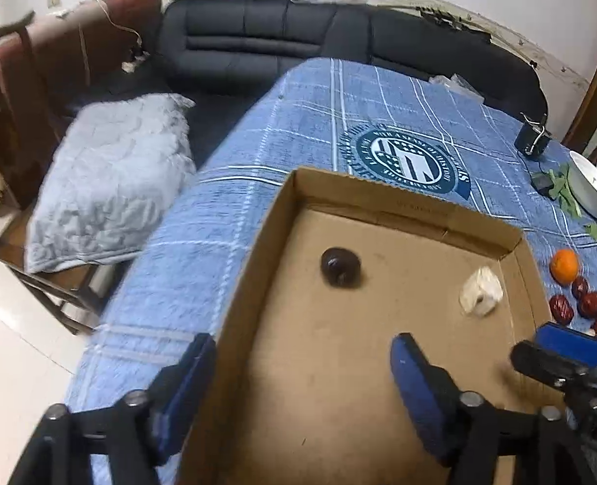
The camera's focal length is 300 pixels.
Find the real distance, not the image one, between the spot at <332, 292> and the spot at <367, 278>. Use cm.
About 2.8 centimetres

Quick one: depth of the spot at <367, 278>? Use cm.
About 19.4 centimetres

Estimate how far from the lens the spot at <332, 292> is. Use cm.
About 18.3 centimetres

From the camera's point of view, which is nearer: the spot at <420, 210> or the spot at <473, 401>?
The spot at <473, 401>

